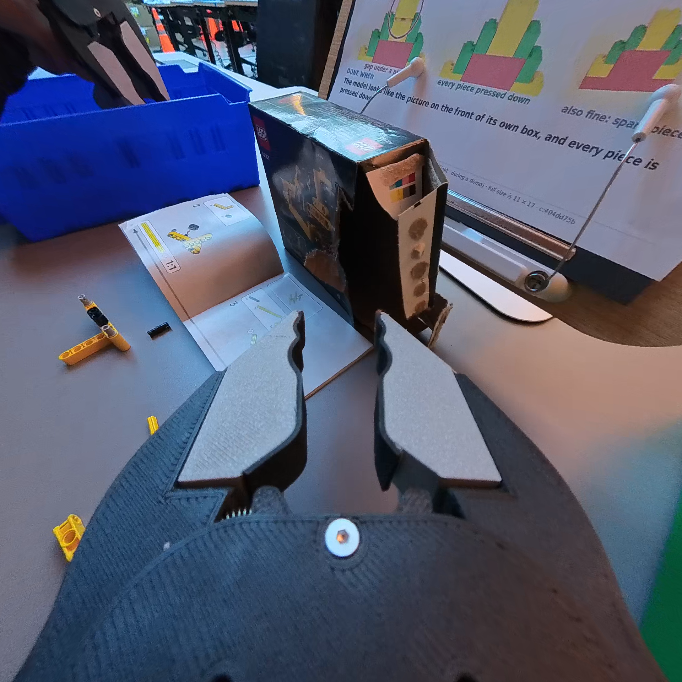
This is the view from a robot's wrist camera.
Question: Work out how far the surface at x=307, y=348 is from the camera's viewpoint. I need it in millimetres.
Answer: That's 218 mm.

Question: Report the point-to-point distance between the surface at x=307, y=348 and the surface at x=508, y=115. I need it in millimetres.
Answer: About 195 mm apart.

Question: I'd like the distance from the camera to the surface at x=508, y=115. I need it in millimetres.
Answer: Its depth is about 172 mm.

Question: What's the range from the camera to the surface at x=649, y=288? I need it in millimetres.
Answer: Roughly 142 mm.

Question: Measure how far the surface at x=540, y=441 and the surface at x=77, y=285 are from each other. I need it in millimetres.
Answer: Around 398 mm.

